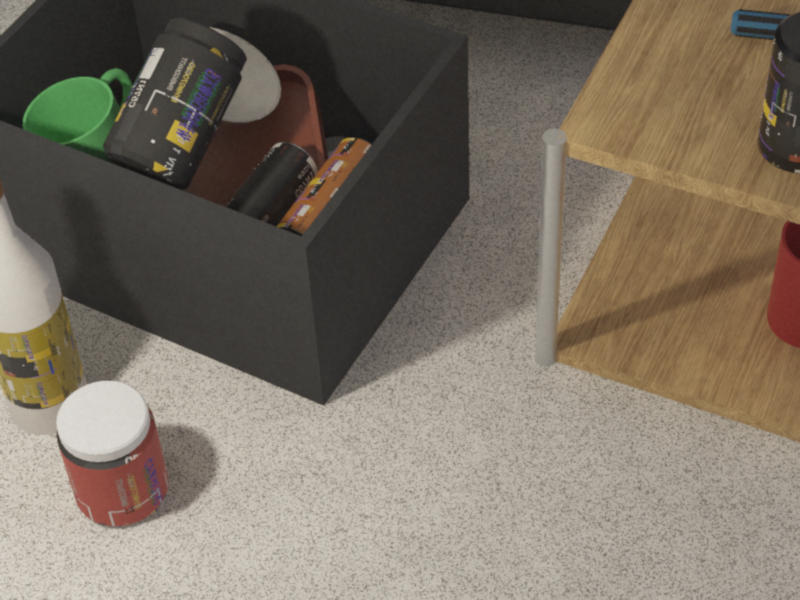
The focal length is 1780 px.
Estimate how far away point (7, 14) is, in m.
2.049
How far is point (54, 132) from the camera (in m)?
1.740
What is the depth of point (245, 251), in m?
1.546
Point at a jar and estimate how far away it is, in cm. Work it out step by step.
Pixel: (176, 103)
Opposite edges: (141, 174), (213, 30)
Apparent size = sqrt((213 - 141)^2 + (174 - 30)^2) = 161 px
Physical size: about 14.5 cm
Depth = focal length * physical size / apparent size = 1780 * 14.5 / 161 = 160.3 cm
